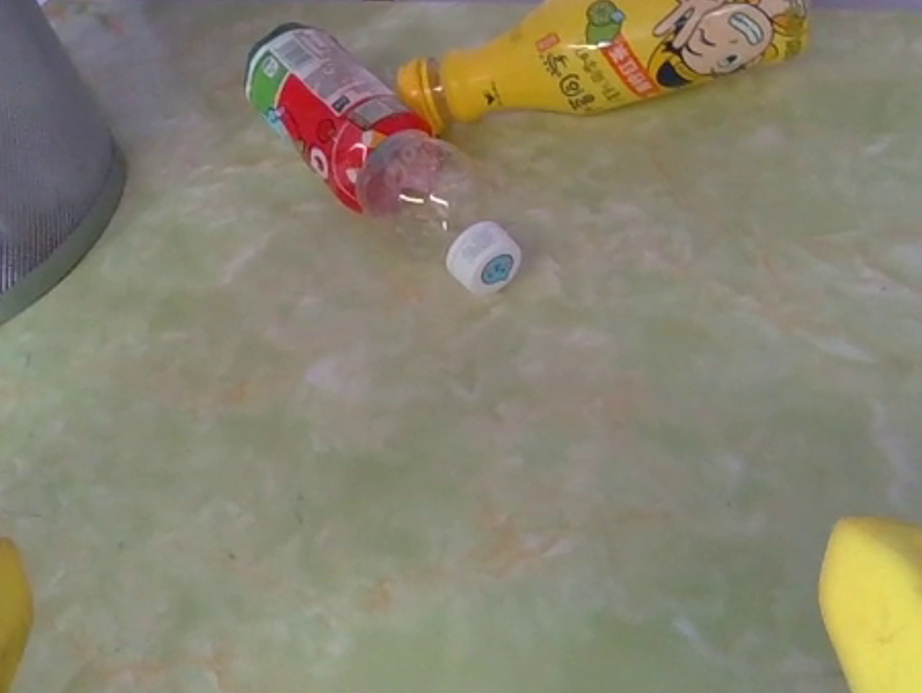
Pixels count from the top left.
> If the yellow bottle at (650, 29) were slid straight up to the top edge of the photo, would it still be in the left half?
no
> If the yellow bottle at (650, 29) must end up exactly halfway across the photo, which way does it travel, left or right?
left
